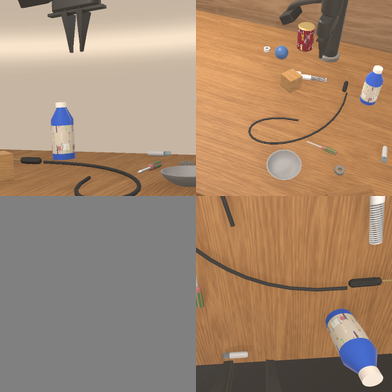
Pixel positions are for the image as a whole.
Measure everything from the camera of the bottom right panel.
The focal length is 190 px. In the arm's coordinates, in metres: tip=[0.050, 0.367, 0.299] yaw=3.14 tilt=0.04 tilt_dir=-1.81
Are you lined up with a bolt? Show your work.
Bolt: at (376, 219)
Spot straight below the gripper: (258, 247)
Error right in the image ≈ 0.177 m
Error up in the image ≈ 0.045 m
Image right, in the arm's axes = (cos(yaw), sin(yaw)) = (cos(3.14), sin(3.14)) = (-1.000, 0.002)
Image up, in the arm's axes = (-sin(yaw), cos(yaw)) = (-0.002, -1.000)
Move = error right · image right + error up · image up = 0.177 · (-1.000, 0.002) + 0.045 · (-0.002, -1.000) = (-0.177, -0.045) m
Goal = tip + move = (0.050, 0.367) + (-0.177, -0.045) = (-0.127, 0.322) m
Length of the move = √((-0.177)² + (-0.045)²) = 0.183 m
Lined up (within 0.02 m)? 0.183 ≥ 0.02, so no
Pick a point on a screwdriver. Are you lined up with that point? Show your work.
Screwdriver: at (197, 289)
Spot straight below the gripper: (258, 247)
Error right in the image ≈ -0.111 m
Error up in the image ≈ -0.071 m
Image right, in the arm's axes = (cos(yaw), sin(yaw)) = (cos(3.14), sin(3.14)) = (-1.000, 0.002)
Image up, in the arm's axes = (-sin(yaw), cos(yaw)) = (-0.002, -1.000)
Move = error right · image right + error up · image up = -0.111 · (-1.000, 0.002) + (-0.071) · (-0.002, -1.000) = (0.111, 0.071) m
Goal = tip + move = (0.050, 0.367) + (0.111, 0.071) = (0.161, 0.438) m
Length of the move = √(0.111² + 0.071²) = 0.132 m
Lined up (within 0.02 m)? 0.132 ≥ 0.02, so no
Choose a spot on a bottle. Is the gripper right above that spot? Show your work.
Bottle: at (354, 346)
Spot straight below the gripper: (258, 247)
Error right in the image ≈ 0.149 m
Error up in the image ≈ -0.133 m
Image right, in the arm's axes = (cos(yaw), sin(yaw)) = (cos(3.14), sin(3.14)) = (-1.000, 0.002)
Image up, in the arm's axes = (-sin(yaw), cos(yaw)) = (-0.002, -1.000)
Move = error right · image right + error up · image up = 0.149 · (-1.000, 0.002) + (-0.133) · (-0.002, -1.000) = (-0.149, 0.133) m
Goal = tip + move = (0.050, 0.367) + (-0.149, 0.133) = (-0.099, 0.500) m
Length of the move = √((-0.149)² + 0.133²) = 0.200 m
Lined up (within 0.02 m)? 0.200 ≥ 0.02, so no
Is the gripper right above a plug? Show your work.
Plug: at (235, 355)
Spot straight below the gripper: (258, 247)
Error right in the image ≈ -0.059 m
Error up in the image ≈ -0.239 m
Image right, in the arm's axes = (cos(yaw), sin(yaw)) = (cos(3.14), sin(3.14)) = (-1.000, 0.002)
Image up, in the arm's axes = (-sin(yaw), cos(yaw)) = (-0.002, -1.000)
Move = error right · image right + error up · image up = -0.059 · (-1.000, 0.002) + (-0.239) · (-0.002, -1.000) = (0.059, 0.239) m
Goal = tip + move = (0.050, 0.367) + (0.059, 0.239) = (0.109, 0.606) m
Length of the move = √(0.059² + 0.239²) = 0.246 m
Lined up (within 0.02 m)? 0.246 ≥ 0.02, so no
